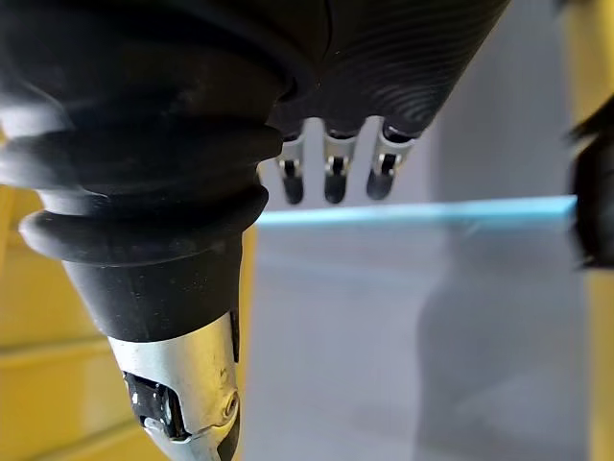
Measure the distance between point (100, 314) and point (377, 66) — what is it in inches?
3.84

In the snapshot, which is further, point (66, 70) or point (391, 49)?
point (391, 49)

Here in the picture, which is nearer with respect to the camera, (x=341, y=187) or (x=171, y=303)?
(x=171, y=303)

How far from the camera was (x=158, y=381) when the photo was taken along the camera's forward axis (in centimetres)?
8.3

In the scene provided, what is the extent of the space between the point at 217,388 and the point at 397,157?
0.457ft

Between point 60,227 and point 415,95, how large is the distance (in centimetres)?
10.4

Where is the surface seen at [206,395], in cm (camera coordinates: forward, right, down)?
(9.5, -3.0, 5.0)

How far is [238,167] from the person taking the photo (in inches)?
2.47

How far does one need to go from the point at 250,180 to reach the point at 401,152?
0.11 meters

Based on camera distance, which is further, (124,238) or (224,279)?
(224,279)

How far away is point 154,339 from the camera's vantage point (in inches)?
3.00

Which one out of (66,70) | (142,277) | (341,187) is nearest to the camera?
(66,70)

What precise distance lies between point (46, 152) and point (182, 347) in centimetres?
5.6

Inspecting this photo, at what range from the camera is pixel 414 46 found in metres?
0.07

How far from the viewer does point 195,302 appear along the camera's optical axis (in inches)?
2.89

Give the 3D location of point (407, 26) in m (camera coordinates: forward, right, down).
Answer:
(0.068, 0.025, -0.050)

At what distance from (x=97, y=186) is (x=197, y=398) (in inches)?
2.86

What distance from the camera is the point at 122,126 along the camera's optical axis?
47 mm

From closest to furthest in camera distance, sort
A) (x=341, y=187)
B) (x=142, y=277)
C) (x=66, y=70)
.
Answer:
(x=66, y=70), (x=142, y=277), (x=341, y=187)

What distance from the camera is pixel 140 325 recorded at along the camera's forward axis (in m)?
0.07

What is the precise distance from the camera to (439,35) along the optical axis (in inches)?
2.85

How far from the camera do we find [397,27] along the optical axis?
0.07 meters

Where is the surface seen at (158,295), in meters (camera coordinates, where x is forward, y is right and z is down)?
(0.067, -0.033, 0.012)
